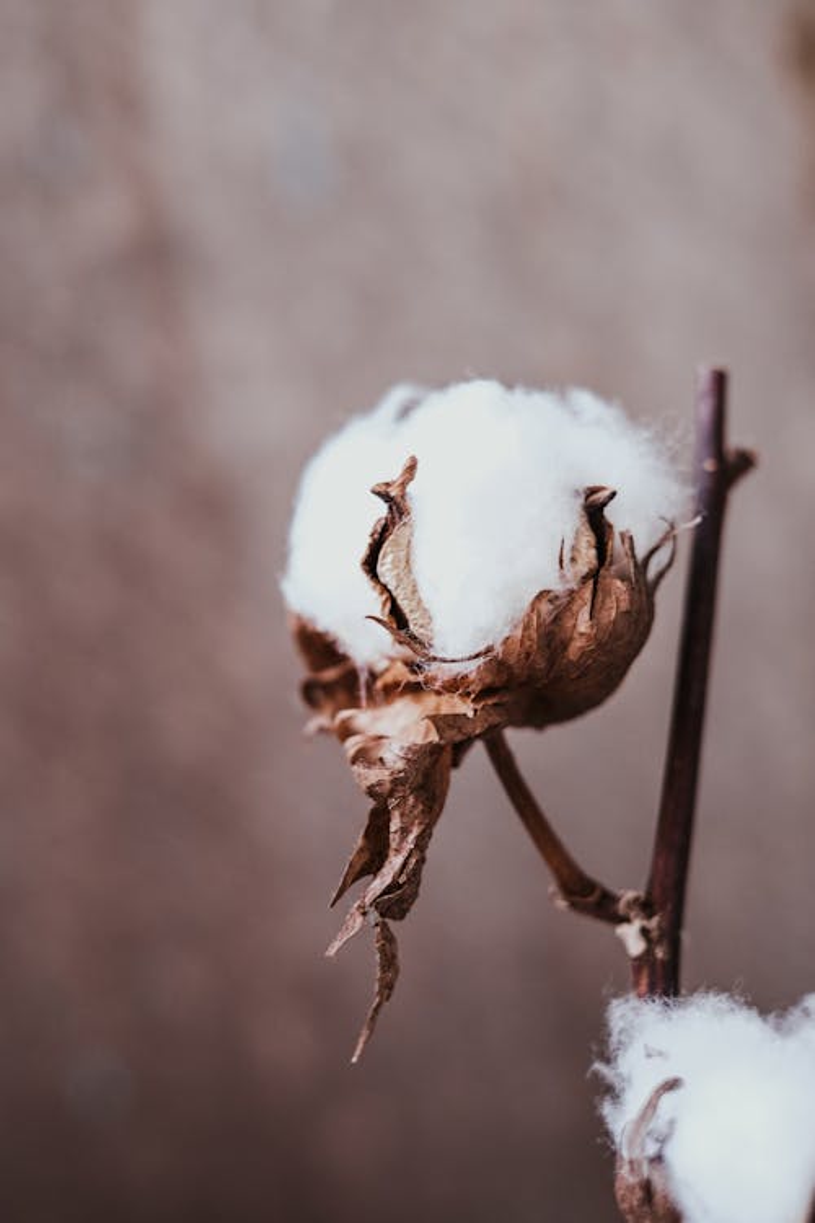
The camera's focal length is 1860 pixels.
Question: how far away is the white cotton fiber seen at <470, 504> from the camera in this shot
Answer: The white cotton fiber seen at <470, 504> sits about 269 millimetres away.

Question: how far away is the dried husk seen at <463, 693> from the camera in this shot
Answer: The dried husk seen at <463, 693> sits about 270 millimetres away.

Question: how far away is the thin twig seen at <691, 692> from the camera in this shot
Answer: The thin twig seen at <691, 692> sits about 295 millimetres away.

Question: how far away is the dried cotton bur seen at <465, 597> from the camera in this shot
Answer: The dried cotton bur seen at <465, 597> sits about 266 millimetres away.

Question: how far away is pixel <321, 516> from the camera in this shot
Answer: Pixel <321, 516> sits about 294 millimetres away.

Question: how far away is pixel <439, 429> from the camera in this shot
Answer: Pixel <439, 429> sits about 277 millimetres away.

